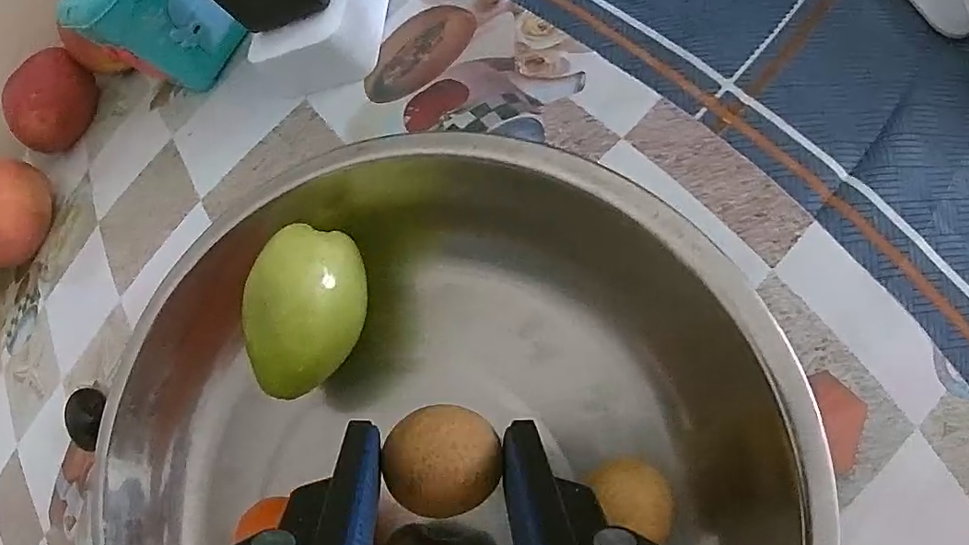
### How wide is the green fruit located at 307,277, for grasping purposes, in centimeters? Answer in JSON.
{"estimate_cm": 3.8}

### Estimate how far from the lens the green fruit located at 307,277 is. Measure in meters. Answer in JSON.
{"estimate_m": 0.159}

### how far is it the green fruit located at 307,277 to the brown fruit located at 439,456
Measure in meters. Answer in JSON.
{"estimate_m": 0.072}

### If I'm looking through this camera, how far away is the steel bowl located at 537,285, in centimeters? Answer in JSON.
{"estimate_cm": 16.0}

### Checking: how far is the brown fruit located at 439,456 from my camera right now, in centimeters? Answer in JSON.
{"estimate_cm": 11.1}

